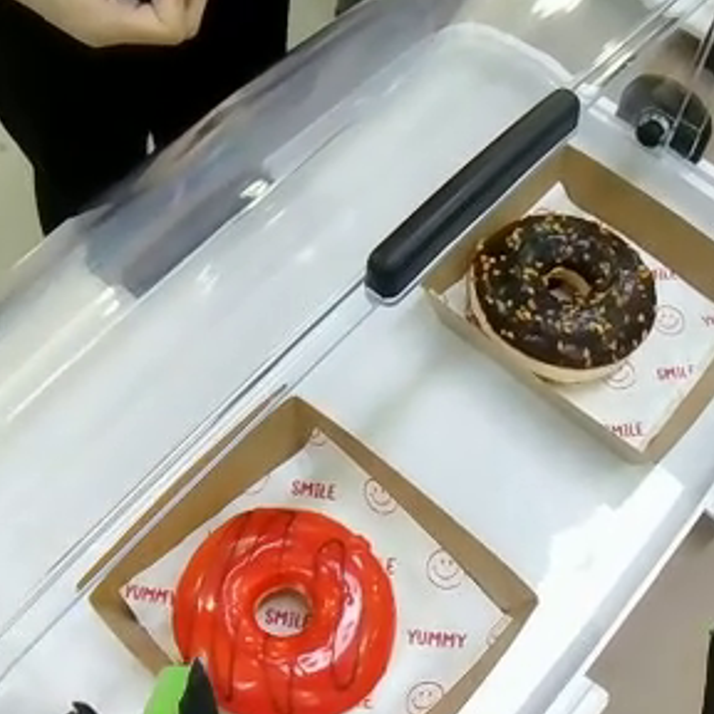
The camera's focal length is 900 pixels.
Tell me if the chocolate donut at <559, 286> would slide into a 4 cm opening without touching the sides.
no
What's the length of the vector from the cardboard box at <621, 204> to the chocolate donut at <559, 286>? Reply in plain English.
Around 7.1 cm.
